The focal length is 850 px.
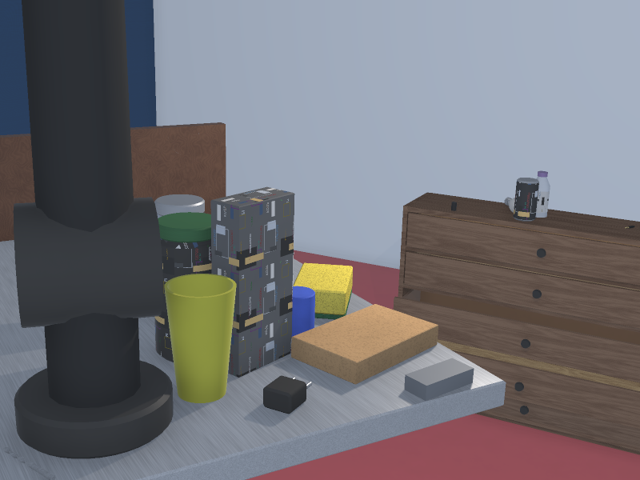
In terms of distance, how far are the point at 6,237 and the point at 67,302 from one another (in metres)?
0.684

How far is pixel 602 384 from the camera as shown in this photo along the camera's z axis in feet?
7.908

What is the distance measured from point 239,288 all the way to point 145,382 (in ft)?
0.442

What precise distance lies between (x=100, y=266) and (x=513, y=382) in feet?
6.628

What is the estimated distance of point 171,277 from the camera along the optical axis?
885 mm

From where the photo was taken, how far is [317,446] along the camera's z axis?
79.0cm

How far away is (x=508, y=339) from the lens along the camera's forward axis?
99.68 inches

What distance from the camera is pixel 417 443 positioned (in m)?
2.562

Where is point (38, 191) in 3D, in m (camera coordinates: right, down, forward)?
(-0.235, -0.040, 0.710)

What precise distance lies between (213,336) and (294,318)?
0.153 metres

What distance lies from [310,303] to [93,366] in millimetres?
284

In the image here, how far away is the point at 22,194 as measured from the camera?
1.319 meters

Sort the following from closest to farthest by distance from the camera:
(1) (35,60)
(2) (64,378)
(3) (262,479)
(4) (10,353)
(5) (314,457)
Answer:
(1) (35,60), (2) (64,378), (5) (314,457), (4) (10,353), (3) (262,479)

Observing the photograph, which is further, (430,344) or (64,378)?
(430,344)

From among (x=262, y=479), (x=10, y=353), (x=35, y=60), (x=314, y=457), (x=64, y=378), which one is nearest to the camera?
(x=35, y=60)

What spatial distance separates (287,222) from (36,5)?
1.112ft

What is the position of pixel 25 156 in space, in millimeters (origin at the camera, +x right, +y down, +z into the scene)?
(-454, -129, 1306)

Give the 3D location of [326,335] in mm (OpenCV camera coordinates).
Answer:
(8, 106, 938)

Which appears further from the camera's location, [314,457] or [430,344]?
[430,344]

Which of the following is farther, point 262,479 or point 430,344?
point 262,479

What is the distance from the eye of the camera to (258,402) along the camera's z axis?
0.839 metres

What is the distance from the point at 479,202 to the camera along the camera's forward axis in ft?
9.076

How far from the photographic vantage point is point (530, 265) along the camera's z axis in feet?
8.312
